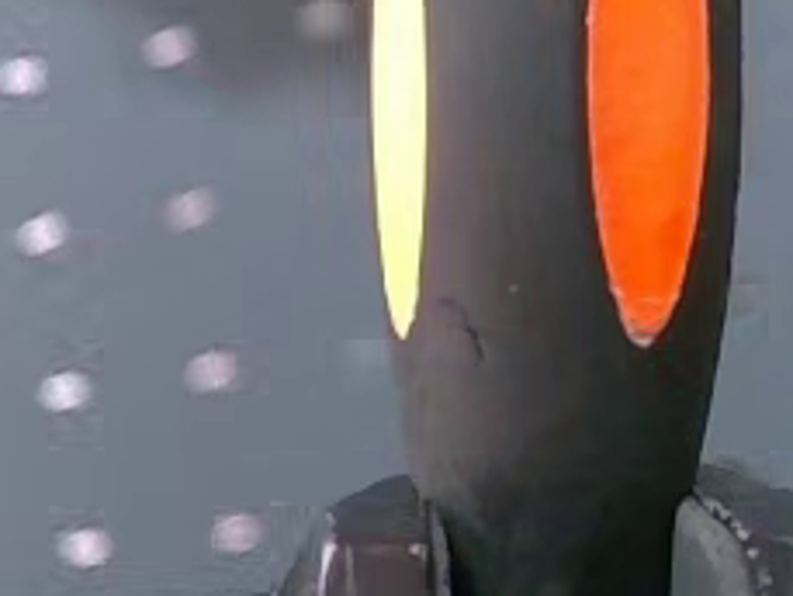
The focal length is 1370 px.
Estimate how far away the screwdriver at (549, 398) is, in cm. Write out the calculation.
Actual size: about 2.0 cm
Opposite edges: (403, 398), (711, 398)
Size in the image = 711 - 403 = 308 px
Distance from the camera = focal length * actual size / size in the image = 1370 * 2.0 / 308 = 8.9 cm
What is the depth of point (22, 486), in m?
0.207
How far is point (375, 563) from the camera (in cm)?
8.2
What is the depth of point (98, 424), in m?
0.204
